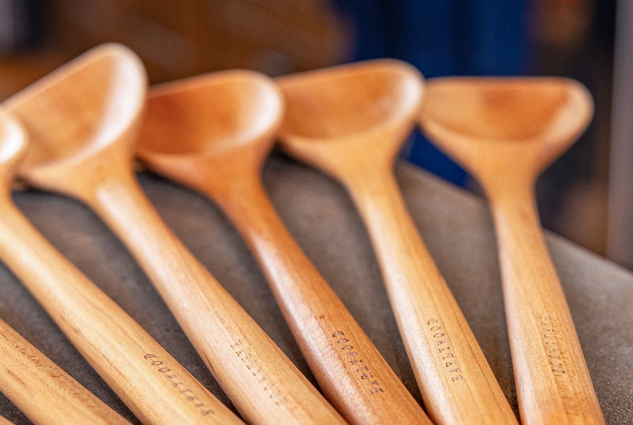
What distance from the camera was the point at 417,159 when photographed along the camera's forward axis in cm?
209

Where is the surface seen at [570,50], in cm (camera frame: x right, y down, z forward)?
(37, -24, 219)

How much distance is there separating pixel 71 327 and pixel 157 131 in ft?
0.69

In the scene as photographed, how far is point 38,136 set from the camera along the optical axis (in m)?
0.73

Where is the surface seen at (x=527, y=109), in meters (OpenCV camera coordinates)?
(0.11, -0.05, 0.76)

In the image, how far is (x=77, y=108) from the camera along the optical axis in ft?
2.43

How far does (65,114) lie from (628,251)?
162cm

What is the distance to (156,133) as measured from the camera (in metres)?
0.75

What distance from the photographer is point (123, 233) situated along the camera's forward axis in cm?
64

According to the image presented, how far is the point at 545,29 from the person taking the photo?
2.22 metres

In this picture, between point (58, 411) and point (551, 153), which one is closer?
point (58, 411)

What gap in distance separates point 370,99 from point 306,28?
1.96 metres

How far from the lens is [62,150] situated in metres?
0.72

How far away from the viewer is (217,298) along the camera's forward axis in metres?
0.57

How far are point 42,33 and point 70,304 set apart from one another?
323 centimetres

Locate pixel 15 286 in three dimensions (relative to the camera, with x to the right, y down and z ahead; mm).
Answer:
(-128, 32, 629)

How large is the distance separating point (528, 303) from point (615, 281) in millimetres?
92

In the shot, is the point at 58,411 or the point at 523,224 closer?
the point at 58,411

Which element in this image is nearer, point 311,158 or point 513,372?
point 513,372

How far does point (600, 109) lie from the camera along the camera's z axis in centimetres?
219

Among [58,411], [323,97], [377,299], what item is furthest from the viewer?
[323,97]

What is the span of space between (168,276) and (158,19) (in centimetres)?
267

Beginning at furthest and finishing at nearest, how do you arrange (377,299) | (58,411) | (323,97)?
1. (323,97)
2. (377,299)
3. (58,411)
